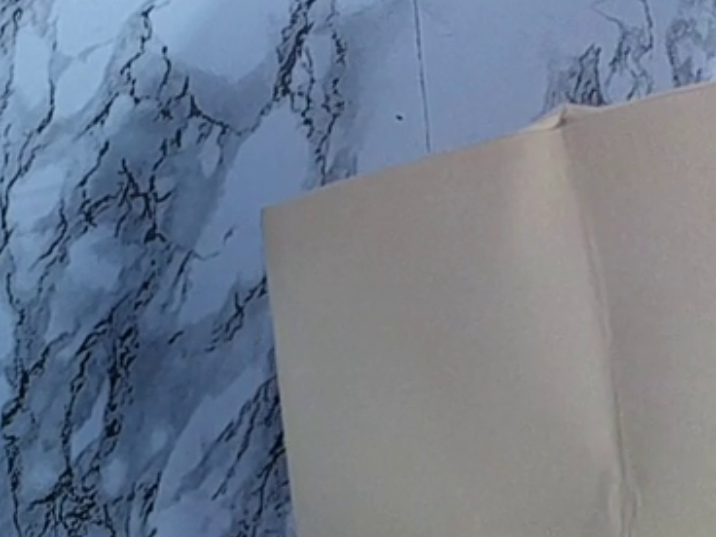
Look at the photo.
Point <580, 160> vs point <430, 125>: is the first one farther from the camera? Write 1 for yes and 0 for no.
0
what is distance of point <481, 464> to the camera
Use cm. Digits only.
10.1
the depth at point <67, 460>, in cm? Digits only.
15.3
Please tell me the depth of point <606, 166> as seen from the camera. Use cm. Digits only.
10.0
